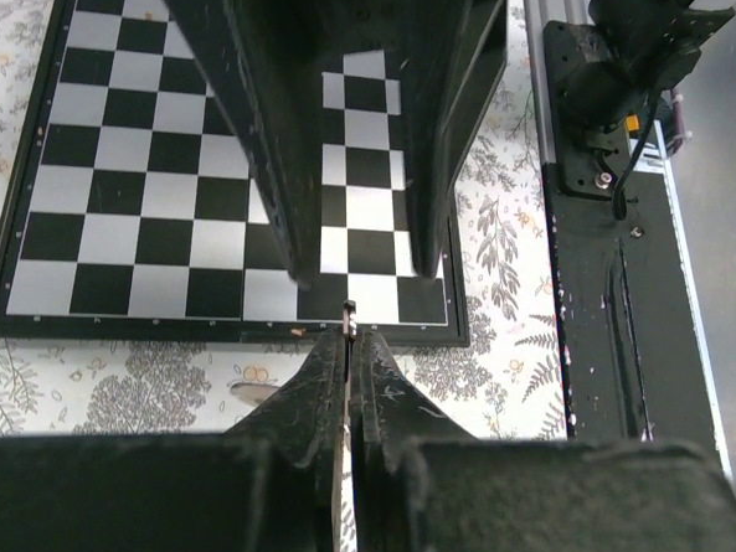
Find the real distance, not the image one, between the spot at (559, 390) and the spot at (221, 220). (in centimetres)
About 27.7cm.

What distance separates the spot at (402, 206) from the camera in centimetres?
About 40.8cm.

What is the distance between the camera and the spot at (369, 179) in centimetres?
About 41.0cm.

Find which of the spot at (165, 241) and the spot at (458, 491) lies farther from the camera.
The spot at (165, 241).

